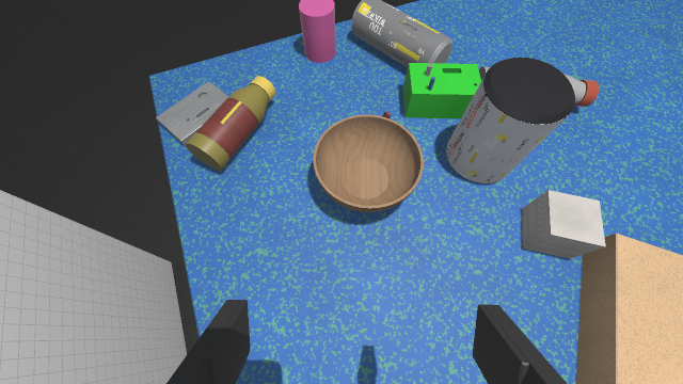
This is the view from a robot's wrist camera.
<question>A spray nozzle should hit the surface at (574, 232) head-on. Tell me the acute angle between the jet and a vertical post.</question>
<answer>0 deg</answer>
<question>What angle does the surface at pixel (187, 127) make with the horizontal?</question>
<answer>1 deg</answer>
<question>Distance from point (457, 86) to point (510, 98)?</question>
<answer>4.3 inches</answer>
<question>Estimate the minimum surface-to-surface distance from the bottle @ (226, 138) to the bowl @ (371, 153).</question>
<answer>3.4 inches</answer>
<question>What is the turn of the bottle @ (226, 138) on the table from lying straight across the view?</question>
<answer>62 deg</answer>
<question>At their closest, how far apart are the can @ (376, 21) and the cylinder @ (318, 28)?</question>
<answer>1.0 inches</answer>
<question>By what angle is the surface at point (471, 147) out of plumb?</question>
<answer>0 deg</answer>
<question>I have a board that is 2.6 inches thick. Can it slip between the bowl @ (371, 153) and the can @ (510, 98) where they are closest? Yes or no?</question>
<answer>No</answer>
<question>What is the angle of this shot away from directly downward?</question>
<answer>26 deg</answer>
